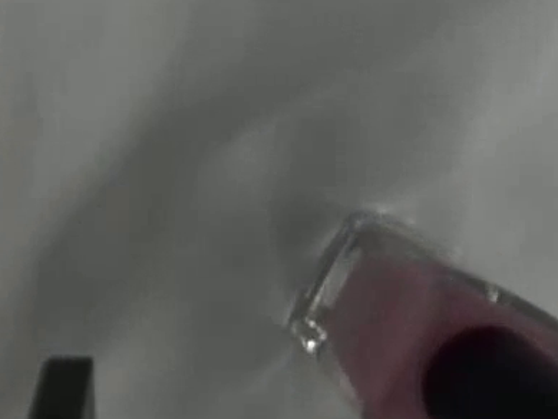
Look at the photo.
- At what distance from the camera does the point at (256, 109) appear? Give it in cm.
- Approx. 18.5 cm
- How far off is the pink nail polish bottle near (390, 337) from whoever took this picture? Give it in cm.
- Approx. 15.9 cm
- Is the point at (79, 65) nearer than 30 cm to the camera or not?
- Yes
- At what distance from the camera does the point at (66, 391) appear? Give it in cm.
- Approx. 14.0 cm
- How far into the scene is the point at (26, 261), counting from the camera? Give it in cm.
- Approx. 18.1 cm
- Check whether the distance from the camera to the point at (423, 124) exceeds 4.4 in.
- Yes
